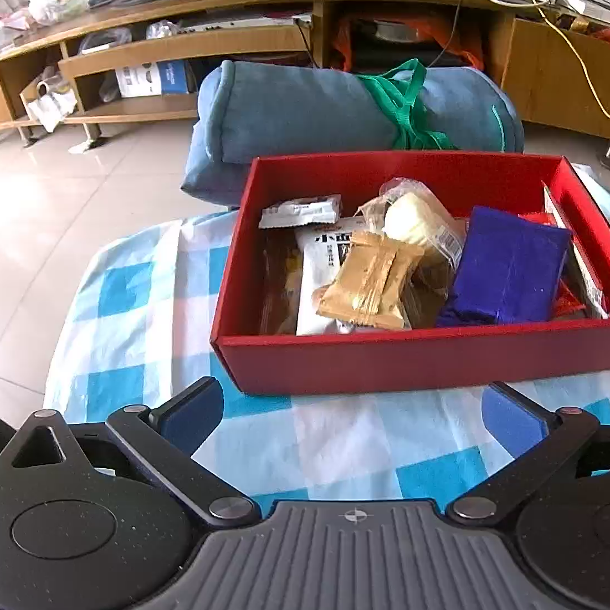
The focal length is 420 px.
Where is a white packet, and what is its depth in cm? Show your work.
Location: (299, 211)
Endpoints: (262, 214), (340, 208)
Size in the image = √((340 − 262)² + (214 − 208)²) = 78 px
Physical size ≈ 6.0 cm
Depth = focal length × physical size ÷ size in the image = 420 × 6.0 ÷ 78 = 32.3 cm
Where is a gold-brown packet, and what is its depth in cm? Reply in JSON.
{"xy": [363, 294], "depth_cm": 24.5}
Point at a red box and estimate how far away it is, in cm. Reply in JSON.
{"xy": [517, 352], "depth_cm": 24.0}
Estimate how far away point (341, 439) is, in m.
0.26
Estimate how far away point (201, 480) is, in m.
0.07
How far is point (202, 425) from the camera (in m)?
0.12
